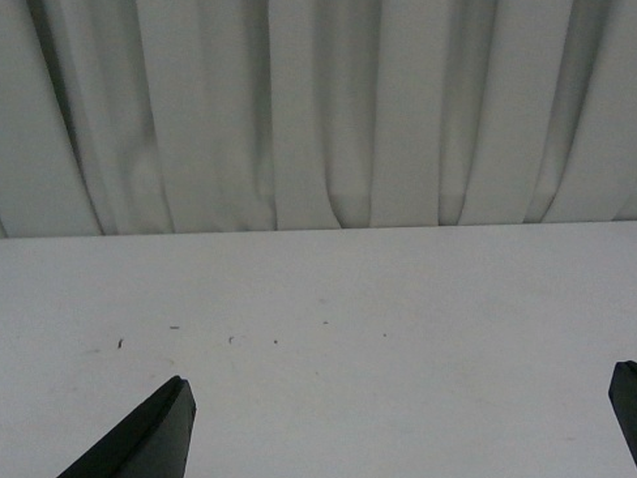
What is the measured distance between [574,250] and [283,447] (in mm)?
467

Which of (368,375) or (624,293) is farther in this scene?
(624,293)

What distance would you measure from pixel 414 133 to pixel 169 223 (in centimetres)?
32.8

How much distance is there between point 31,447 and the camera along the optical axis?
413mm

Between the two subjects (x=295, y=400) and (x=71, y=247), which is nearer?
(x=295, y=400)

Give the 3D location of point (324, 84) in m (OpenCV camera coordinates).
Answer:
(0.007, -0.171, 0.584)

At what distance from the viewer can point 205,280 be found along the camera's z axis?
2.037 feet

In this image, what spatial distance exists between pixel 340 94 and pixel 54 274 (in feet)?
1.345

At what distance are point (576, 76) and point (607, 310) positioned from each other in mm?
266

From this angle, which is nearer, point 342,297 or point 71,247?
point 342,297

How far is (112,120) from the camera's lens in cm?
60.2

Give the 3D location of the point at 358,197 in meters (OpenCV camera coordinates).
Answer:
(0.051, -0.051, 0.658)

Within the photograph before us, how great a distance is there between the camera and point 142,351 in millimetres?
509

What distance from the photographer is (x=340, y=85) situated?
590 mm

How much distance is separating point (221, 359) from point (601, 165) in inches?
19.59

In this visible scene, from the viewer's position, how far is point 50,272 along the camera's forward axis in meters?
0.654

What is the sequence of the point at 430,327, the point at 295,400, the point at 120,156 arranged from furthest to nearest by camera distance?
the point at 120,156
the point at 430,327
the point at 295,400

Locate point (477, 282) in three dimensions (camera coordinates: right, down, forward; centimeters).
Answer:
(18.5, 5.1, 59.9)

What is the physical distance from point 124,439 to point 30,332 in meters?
0.539

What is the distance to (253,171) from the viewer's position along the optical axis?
63.6 centimetres

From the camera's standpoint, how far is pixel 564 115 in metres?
0.610

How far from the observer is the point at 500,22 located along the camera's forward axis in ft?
1.763

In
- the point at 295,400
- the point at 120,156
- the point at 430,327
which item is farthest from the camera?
the point at 120,156
